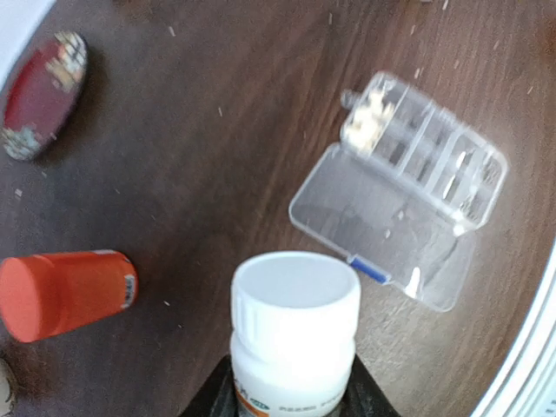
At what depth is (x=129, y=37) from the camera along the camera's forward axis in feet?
0.78

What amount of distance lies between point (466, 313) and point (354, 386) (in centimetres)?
18.2

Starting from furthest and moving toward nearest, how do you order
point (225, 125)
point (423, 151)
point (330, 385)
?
point (225, 125), point (423, 151), point (330, 385)

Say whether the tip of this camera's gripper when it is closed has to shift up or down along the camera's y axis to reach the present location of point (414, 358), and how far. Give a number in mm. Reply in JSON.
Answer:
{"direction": "down", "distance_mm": 58}

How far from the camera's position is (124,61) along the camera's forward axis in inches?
9.23

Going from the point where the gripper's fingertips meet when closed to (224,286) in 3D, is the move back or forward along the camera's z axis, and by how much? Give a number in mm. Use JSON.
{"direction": "forward", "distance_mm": 121}

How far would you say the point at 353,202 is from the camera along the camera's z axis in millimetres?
208

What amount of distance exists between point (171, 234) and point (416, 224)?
18.9 cm

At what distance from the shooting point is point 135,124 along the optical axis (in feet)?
0.75

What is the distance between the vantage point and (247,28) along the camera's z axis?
224mm

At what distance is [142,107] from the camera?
0.751 feet

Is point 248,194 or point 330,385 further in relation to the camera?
point 248,194

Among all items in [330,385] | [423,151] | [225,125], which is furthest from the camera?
[225,125]

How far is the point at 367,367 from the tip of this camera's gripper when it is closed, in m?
0.14

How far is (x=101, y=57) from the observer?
238mm

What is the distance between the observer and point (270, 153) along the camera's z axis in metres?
0.22

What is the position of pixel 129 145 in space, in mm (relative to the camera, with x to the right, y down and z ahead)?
(-139, -63, 228)

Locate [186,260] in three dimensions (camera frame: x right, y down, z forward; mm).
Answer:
(-78, 33, 218)

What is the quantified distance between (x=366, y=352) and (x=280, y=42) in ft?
0.86

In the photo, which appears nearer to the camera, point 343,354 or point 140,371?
point 343,354

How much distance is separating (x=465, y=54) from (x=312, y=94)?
0.15m

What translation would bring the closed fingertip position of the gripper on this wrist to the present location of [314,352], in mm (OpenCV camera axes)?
(5, -25, -37)

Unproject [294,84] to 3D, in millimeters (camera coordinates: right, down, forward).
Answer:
(7, -106, 217)

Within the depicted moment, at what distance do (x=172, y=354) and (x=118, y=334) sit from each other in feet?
0.19

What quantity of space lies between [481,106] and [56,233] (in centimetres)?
41.6

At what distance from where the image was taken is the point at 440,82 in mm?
206

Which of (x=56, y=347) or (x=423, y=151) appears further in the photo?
(x=56, y=347)
